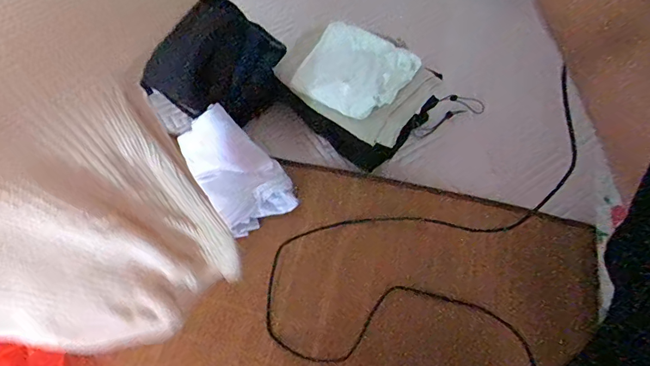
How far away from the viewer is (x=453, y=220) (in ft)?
2.28

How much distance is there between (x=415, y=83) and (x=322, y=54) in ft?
0.59

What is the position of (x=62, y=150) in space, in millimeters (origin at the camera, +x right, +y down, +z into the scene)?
(-180, -22, 291)

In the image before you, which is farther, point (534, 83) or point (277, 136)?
point (534, 83)

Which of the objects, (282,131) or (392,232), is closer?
(392,232)

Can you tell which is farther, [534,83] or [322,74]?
[534,83]

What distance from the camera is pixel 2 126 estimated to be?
9.68 inches

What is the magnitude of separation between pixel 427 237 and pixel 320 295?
0.655 feet

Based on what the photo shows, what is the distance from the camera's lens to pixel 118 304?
0.44m

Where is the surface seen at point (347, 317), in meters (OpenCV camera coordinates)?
(0.035, 0.216, 0.679)

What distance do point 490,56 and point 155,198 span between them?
0.87 metres

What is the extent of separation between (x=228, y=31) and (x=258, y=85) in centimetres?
10.8

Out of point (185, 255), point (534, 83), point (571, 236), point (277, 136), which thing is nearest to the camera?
point (185, 255)

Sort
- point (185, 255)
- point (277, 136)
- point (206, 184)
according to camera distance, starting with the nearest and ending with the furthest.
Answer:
point (185, 255) < point (206, 184) < point (277, 136)

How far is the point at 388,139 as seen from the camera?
0.73m

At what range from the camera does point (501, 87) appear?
1.10m

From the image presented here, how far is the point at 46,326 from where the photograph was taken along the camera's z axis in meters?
0.37

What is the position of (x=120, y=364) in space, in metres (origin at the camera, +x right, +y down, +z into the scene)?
(-0.308, 0.273, 0.639)

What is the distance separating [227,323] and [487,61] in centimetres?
83.6

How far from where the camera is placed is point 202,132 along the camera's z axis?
2.433 feet

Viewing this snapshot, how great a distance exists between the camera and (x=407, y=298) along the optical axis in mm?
684

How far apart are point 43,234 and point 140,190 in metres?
0.09

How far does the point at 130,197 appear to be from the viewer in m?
0.37
